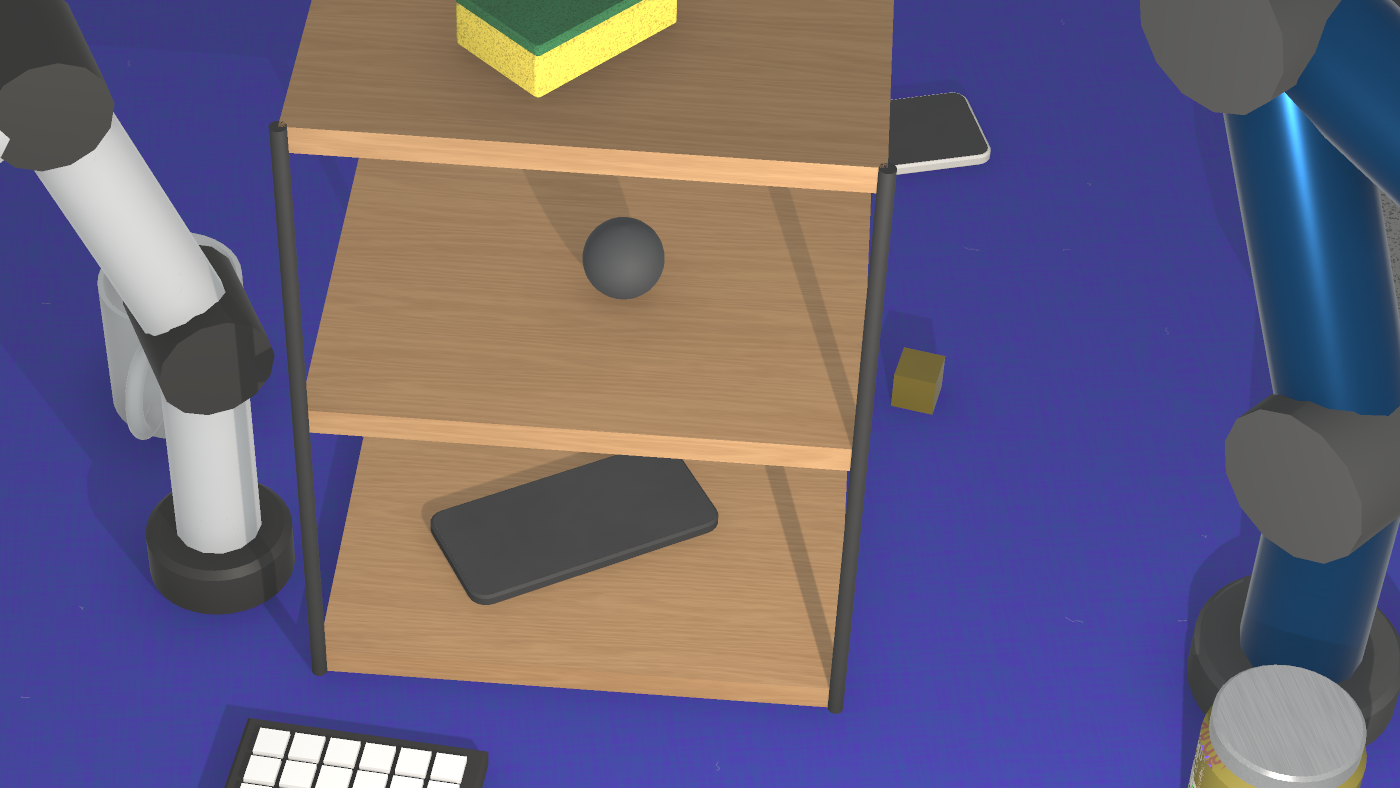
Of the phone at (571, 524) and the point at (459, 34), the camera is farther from the phone at (571, 524).
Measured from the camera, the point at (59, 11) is 146 cm away.
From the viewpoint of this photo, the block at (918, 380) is 183 cm away.
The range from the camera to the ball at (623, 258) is 158 cm.
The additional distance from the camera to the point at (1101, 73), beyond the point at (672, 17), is 61 cm.
